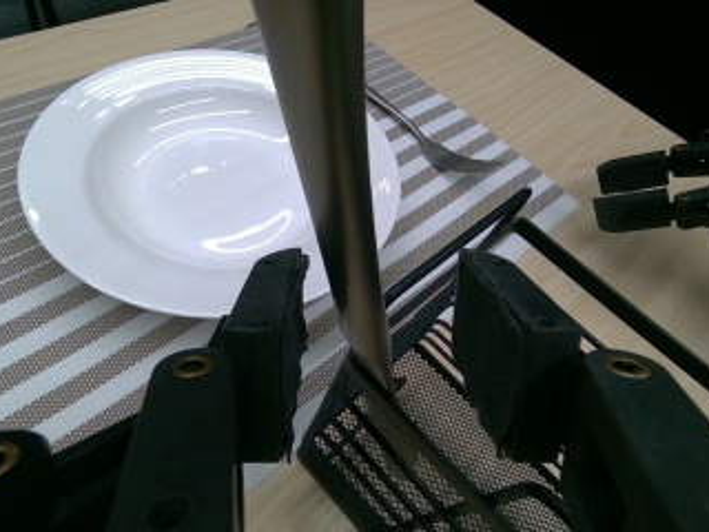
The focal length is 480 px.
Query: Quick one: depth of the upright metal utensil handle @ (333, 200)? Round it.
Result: 7 centimeters
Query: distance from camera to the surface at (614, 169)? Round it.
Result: 33 centimeters
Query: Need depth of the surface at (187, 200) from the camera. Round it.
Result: 29 centimeters
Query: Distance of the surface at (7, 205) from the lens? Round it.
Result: 27 centimeters
